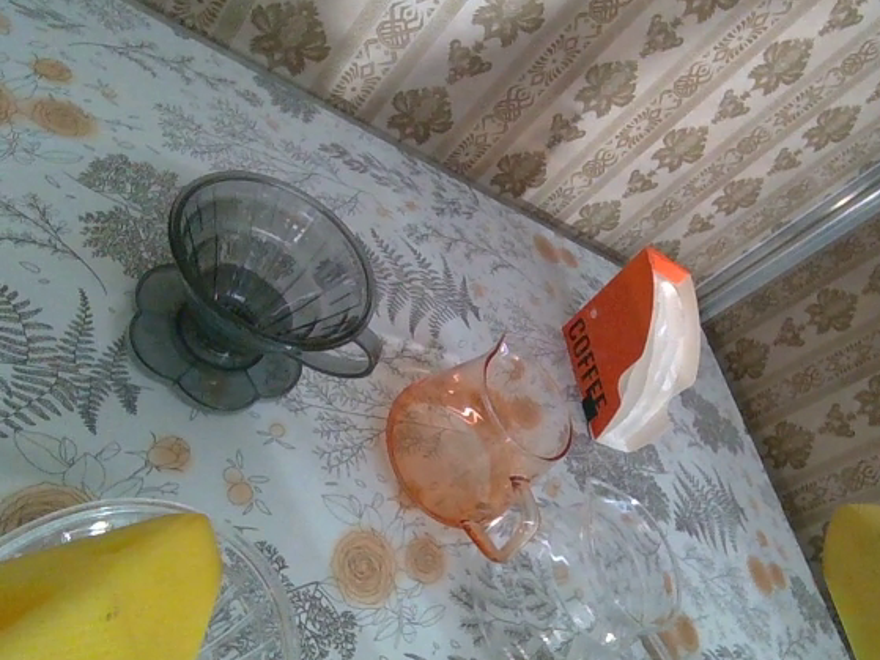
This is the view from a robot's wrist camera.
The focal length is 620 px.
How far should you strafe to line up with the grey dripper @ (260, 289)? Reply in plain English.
For the fingers to line up with the grey dripper @ (260, 289), the hand should shift 0.142 metres left.
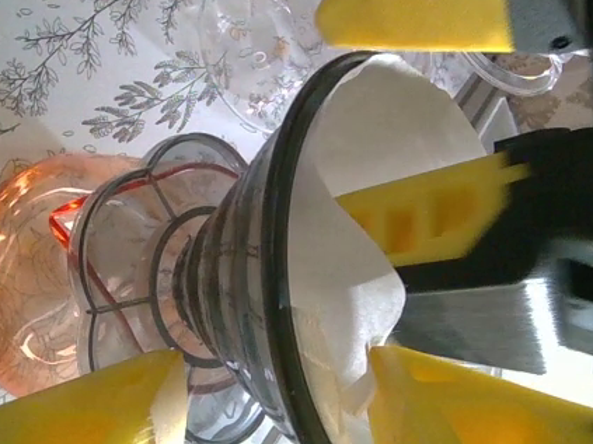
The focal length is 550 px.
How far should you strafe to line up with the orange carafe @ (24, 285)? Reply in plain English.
For the fingers to line up with the orange carafe @ (24, 285), the hand should shift 0.100 metres left.
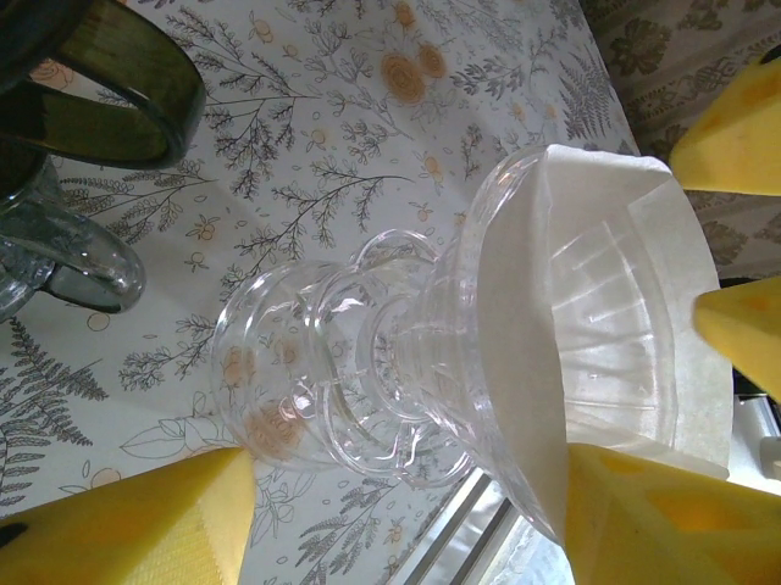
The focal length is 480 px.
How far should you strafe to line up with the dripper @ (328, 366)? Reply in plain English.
For the fingers to line up with the dripper @ (328, 366), the hand should shift 0.039 metres left.
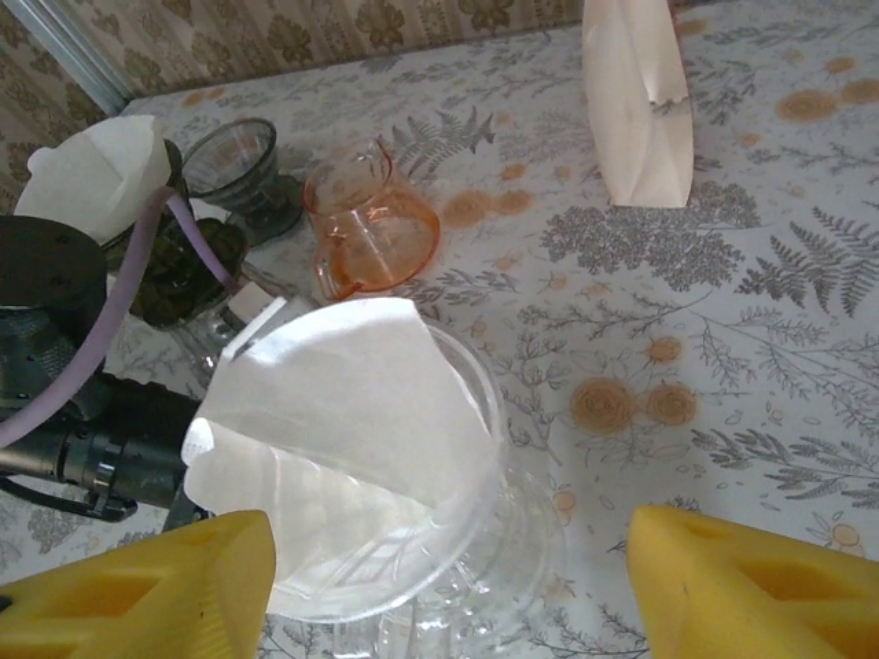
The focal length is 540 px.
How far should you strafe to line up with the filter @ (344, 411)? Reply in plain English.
For the fingers to line up with the filter @ (344, 411), the hand should shift 0.030 metres left.
